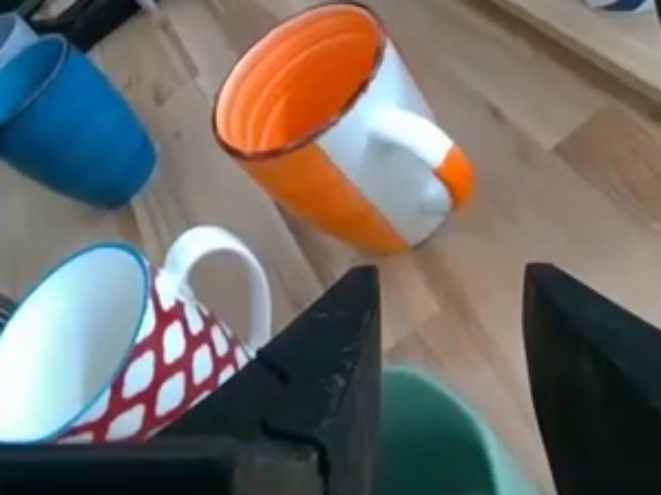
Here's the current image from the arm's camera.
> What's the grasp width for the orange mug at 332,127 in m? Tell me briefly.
Best guess: 0.076 m.
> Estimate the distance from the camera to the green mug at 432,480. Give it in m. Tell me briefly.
Around 0.255 m.
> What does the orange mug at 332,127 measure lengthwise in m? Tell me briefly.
It measures roughly 0.122 m.
